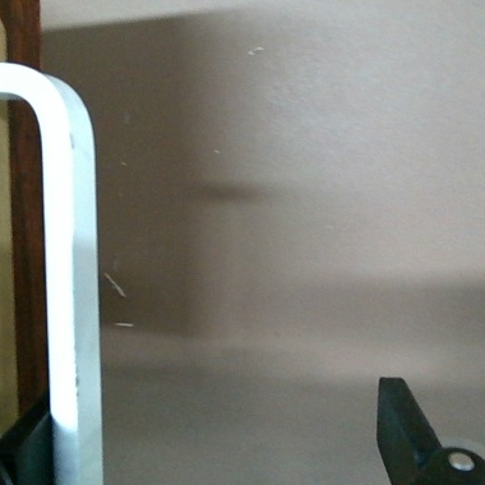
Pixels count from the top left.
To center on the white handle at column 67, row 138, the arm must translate left.
